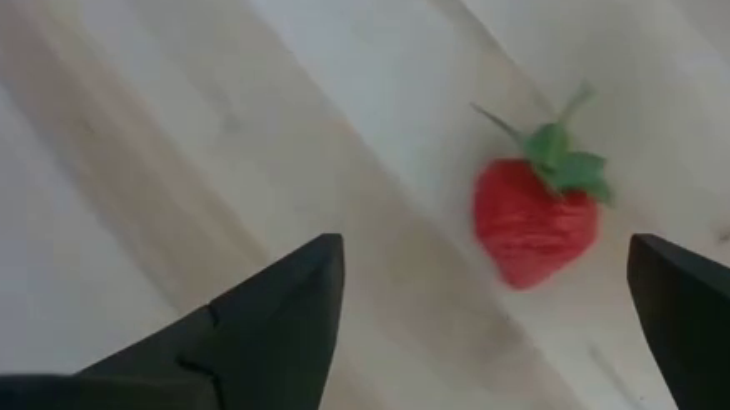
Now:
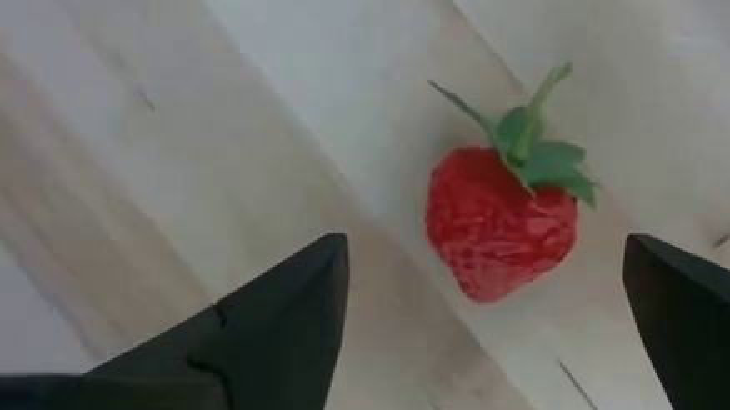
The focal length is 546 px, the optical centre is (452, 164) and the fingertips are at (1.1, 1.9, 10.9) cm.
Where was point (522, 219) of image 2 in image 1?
[553, 217]
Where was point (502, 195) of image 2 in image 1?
[536, 198]
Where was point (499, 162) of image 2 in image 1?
[532, 170]
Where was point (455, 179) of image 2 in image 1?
[496, 184]
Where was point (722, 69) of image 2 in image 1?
[724, 87]
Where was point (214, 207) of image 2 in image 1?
[292, 210]
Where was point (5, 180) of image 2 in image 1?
[123, 192]
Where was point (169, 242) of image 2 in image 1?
[256, 240]
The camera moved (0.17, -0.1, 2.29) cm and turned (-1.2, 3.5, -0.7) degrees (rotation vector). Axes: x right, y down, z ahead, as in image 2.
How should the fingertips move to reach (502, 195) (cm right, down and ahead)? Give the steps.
In image 1: (536, 198)
Lens distortion: small
Without the rotation = (536, 198) rotated by (1.2, -3.5, 0.7) degrees = (502, 187)
Disparity in y = 187 - 195 = -8 px, too small to triangulate
Depth by eye ~ 10.5 cm
Right of the camera = (x - centre x) * depth / focal length = (502 - 452) * 10.5 / 546 = 1.0 cm
Down from the camera = (y - centre y) * depth / focal length = (195 - 164) * 10.5 / 546 = 0.6 cm
Offset = (right, down, depth) - fingertips = (1.0, 0.6, 10.5) - (1.1, 1.9, 10.9) = (-0.1, -1.3, -0.4) cm
Would the fingertips close on that exact spot? maybe
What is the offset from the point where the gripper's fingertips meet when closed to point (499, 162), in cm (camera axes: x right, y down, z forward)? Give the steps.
In image 1: (532, 170)
Lens distortion: small
Without the rotation = (532, 170) rotated by (1.2, -3.5, 0.7) degrees = (498, 159)
Disparity in y = 159 - 162 = -3 px, too small to triangulate
Depth by eye ~ 10.9 cm
Right of the camera = (x - centre x) * depth / focal length = (499 - 452) * 10.9 / 546 = 0.9 cm
Down from the camera = (y - centre y) * depth / focal length = (162 - 164) * 10.9 / 546 = 0.0 cm
Offset = (right, down, depth) - fingertips = (0.9, 0.0, 10.9) - (1.1, 1.9, 10.9) = (-0.2, -1.9, 0.0) cm
Would the fingertips close on that exact spot? maybe
